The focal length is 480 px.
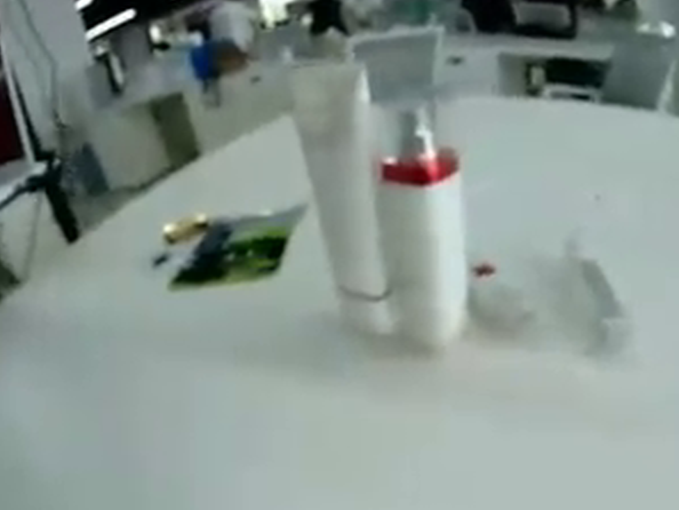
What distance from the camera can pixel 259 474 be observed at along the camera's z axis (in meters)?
0.247

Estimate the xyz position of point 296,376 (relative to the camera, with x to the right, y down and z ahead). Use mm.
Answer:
(-29, 80, 315)

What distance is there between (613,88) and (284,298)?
6.695ft

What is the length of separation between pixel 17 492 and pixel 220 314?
22.3 cm

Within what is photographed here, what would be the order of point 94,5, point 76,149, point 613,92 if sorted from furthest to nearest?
point 94,5, point 76,149, point 613,92

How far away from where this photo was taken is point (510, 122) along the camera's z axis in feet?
2.641

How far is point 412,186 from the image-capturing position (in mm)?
260

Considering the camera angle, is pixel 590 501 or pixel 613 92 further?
pixel 613 92

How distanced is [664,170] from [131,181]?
12.474 feet

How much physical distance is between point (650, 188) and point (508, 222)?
0.222 meters

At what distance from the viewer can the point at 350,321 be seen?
0.347m

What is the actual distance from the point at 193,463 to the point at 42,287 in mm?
454

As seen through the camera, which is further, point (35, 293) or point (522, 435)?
point (35, 293)

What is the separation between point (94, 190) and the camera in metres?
3.950

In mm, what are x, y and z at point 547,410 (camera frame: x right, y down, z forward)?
(121, 84, 250)

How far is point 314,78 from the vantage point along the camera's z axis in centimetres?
26.9

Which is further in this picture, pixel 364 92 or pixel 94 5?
pixel 94 5

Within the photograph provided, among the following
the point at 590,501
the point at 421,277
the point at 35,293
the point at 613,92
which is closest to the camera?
the point at 590,501

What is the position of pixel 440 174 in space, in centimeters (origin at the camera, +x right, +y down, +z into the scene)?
(5.4, -4.5, 25.9)

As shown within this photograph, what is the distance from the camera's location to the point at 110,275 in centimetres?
53.6

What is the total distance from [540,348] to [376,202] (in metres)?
0.143

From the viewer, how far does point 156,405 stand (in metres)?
0.314

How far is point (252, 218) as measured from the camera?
1.891ft
